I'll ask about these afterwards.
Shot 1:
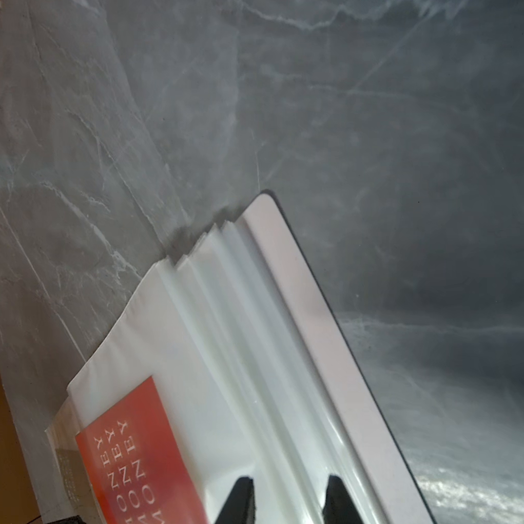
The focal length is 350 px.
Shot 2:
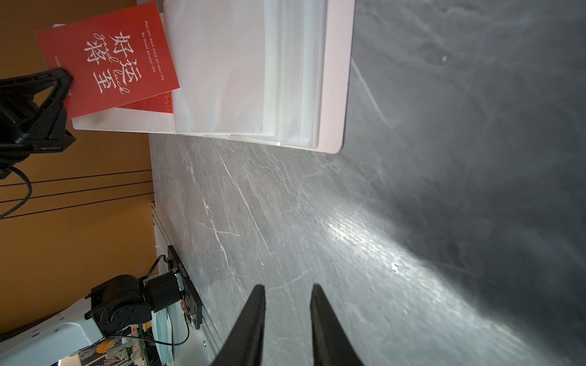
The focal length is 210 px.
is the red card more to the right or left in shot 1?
left
